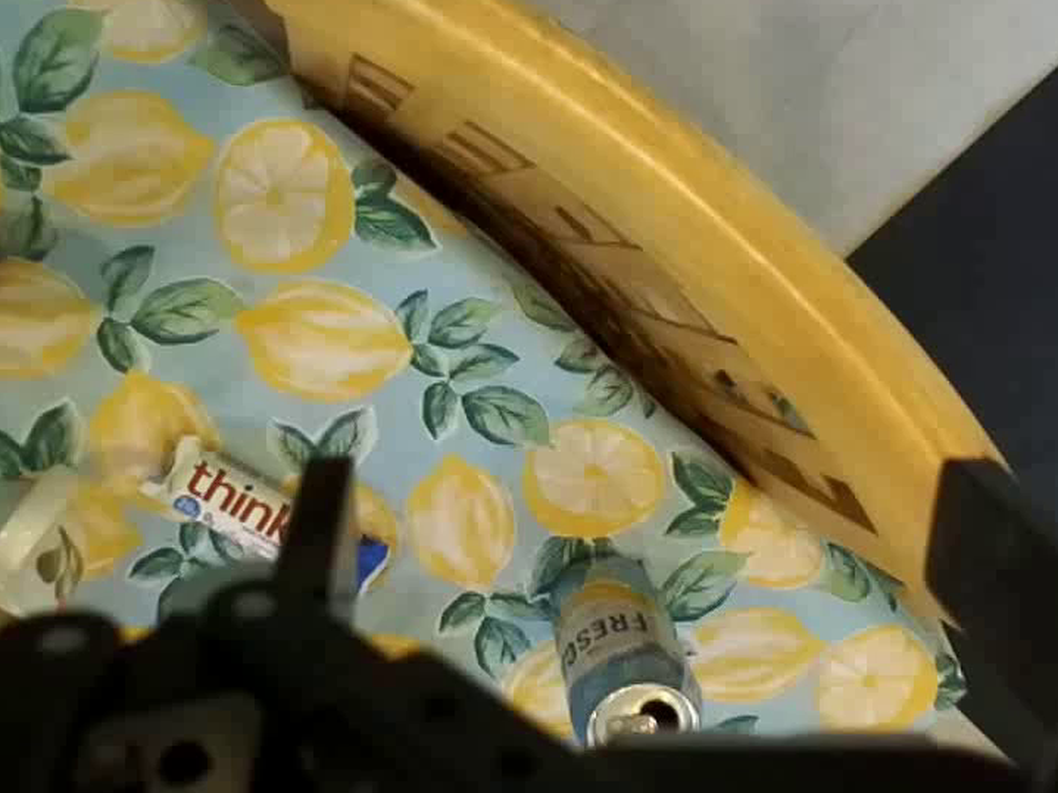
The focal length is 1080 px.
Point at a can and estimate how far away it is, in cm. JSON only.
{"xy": [615, 636], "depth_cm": 54.2}
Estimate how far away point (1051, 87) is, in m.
1.343
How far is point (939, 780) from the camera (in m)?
0.093
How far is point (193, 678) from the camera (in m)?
0.112
